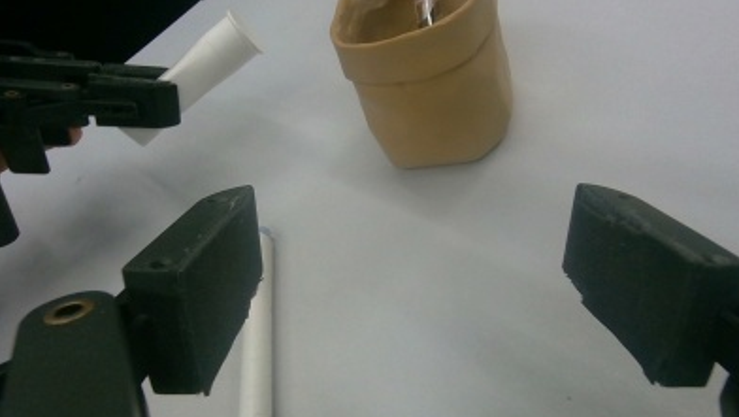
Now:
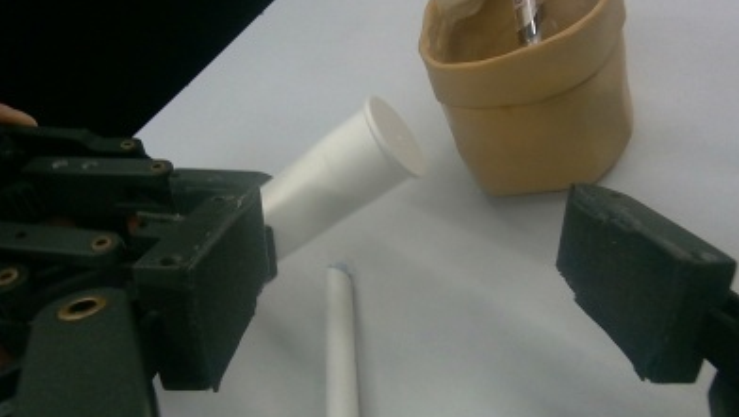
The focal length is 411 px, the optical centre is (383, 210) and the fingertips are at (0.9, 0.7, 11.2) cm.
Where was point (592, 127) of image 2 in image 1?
[474, 105]
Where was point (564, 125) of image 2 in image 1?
[451, 102]
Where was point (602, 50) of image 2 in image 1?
[476, 35]
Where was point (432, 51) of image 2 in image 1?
[342, 35]
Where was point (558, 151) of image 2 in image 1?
[449, 126]
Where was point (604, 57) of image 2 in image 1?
[479, 43]
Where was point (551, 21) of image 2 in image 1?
[441, 14]
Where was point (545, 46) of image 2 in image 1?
[429, 30]
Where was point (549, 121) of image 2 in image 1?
[438, 98]
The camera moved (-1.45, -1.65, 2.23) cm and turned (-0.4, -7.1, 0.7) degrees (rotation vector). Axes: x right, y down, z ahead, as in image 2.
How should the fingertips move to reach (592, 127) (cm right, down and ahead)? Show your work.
In image 1: (474, 105)
Lens distortion: small
With the camera's turn undone = (474, 105) rotated by (0.4, 7.1, -0.7) degrees = (528, 97)
Parallax in x = 528 - 592 = -64 px
Pixels from centre = 528 - 383 = 145 px
Depth = (focal length · move right - pixels from centre · move ahead) / parallax = (411 · (-1.45) - 145 · 2.23) / (-64) = (-595.95 - 323.35) / (-64) = -919.3 / (-64) = 14.4 cm
Right of the camera = (x - centre x) · depth / focal length = (592 - 383) · 14.4 / 411 = 7.3 cm
Down from the camera = (y - centre y) · depth / focal length = (127 - 210) · 14.4 / 411 = -2.9 cm
From the fingertips = (right, down, depth) - fingertips = (7.3, -2.9, 14.4) - (0.9, 0.7, 11.2) = (6.4, -3.6, 3.2) cm
Between the fingers? no
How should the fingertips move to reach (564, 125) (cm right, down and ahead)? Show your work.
In image 1: (451, 102)
Lens distortion: small
With the camera's turn undone = (451, 102) rotated by (0.4, 7.1, -0.7) degrees = (503, 95)
Parallax in x = 503 - 564 = -61 px
Pixels from centre = 503 - 383 = 120 px
Depth = (focal length · move right - pixels from centre · move ahead) / parallax = (411 · (-1.45) - 120 · 2.23) / (-61) = (-595.95 - 267.6) / (-61) = -863.55 / (-61) = 14.2 cm
Right of the camera = (x - centre x) · depth / focal length = (564 - 383) · 14.2 / 411 = 6.3 cm
Down from the camera = (y - centre y) · depth / focal length = (125 - 210) · 14.2 / 411 = -2.9 cm
From the fingertips = (right, down, depth) - fingertips = (6.3, -2.9, 14.2) - (0.9, 0.7, 11.2) = (5.4, -3.6, 3.0) cm
Between the fingers? no
